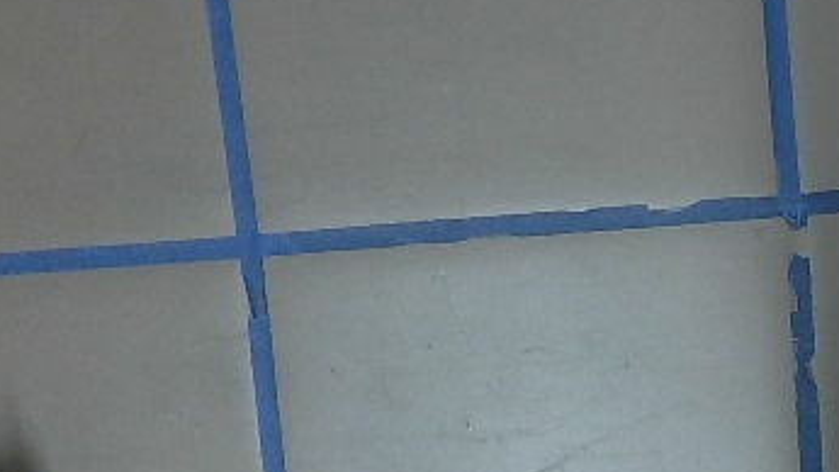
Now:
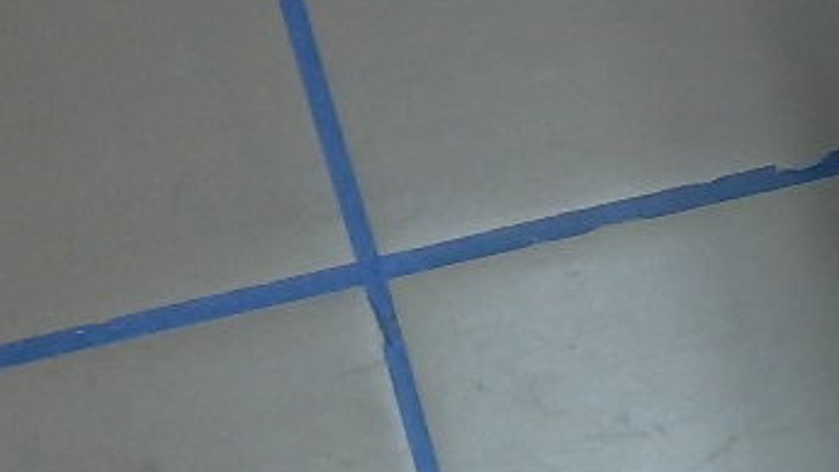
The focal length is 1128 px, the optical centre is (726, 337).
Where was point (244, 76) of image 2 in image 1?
[158, 42]
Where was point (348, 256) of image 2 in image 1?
[230, 229]
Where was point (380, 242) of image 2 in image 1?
[262, 220]
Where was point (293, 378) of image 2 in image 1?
[157, 333]
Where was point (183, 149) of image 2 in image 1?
[89, 101]
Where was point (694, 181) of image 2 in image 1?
[566, 207]
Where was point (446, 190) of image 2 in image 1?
[331, 179]
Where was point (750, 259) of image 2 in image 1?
[607, 289]
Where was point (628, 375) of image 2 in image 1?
[476, 381]
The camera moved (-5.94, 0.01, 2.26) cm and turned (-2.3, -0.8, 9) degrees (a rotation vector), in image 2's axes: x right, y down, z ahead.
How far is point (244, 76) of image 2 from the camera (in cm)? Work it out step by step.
In image 1: (158, 42)
Lens distortion: small
Without the rotation = (158, 42) rotated by (2.3, 0.8, -9) degrees = (129, 88)
Disparity in x = 129 - 244 = -115 px
Pixels from centre = 129 - 726 = -597 px
Depth = (focal length × move right - pixels from centre × move ahead) / disparity = (1128 × (-5.94) - (-597) × 2.26) / (-115) = (-6700.32 - (-1349.22)) / (-115) = -5351.1 / (-115) = 46.5 cm
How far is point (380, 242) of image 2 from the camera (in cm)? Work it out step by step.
In image 1: (262, 220)
Lens distortion: small
Without the rotation = (262, 220) rotated by (2.3, 0.8, -9) degrees = (263, 248)
Disparity in x = 263 - 380 = -117 px
Pixels from centre = 263 - 726 = -463 px
Depth = (focal length × move right - pixels from centre × move ahead) / disparity = (1128 × (-5.94) - (-463) × 2.26) / (-117) = (-6700.32 - (-1046.38)) / (-117) = -5653.94 / (-117) = 48.3 cm
